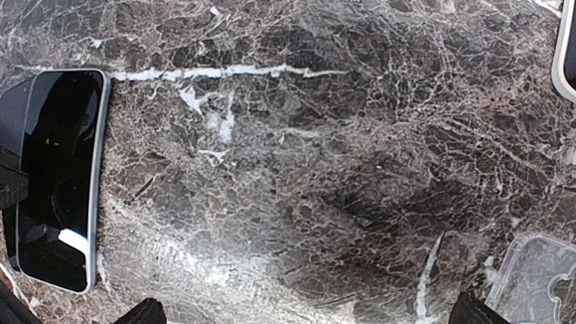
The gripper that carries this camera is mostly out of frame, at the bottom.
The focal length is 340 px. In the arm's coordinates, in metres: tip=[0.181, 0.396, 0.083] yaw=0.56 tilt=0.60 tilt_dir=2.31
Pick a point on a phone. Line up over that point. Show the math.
Phone: at (65, 121)
Going straight down, the gripper lands at: (327, 273)
Error right in the image ~ -0.170 m
Error up in the image ~ 0.085 m
Image right, in the arm's axes = (cos(yaw), sin(yaw)) = (cos(0.56), sin(0.56)) = (0.847, 0.531)
Image up, in the arm's axes = (-sin(yaw), cos(yaw)) = (-0.531, 0.847)
Move = error right * image right + error up * image up = -0.170 * (0.847, 0.531) + 0.085 * (-0.531, 0.847) = (-0.189, -0.018) m
Target = tip + move = (0.181, 0.396) + (-0.189, -0.018) = (-0.008, 0.378) m
Distance to move = sqrt((-0.189)**2 + (-0.018)**2) = 0.190 m
Already lined up (within 0.02 m)? 0.190 >= 0.02, so no
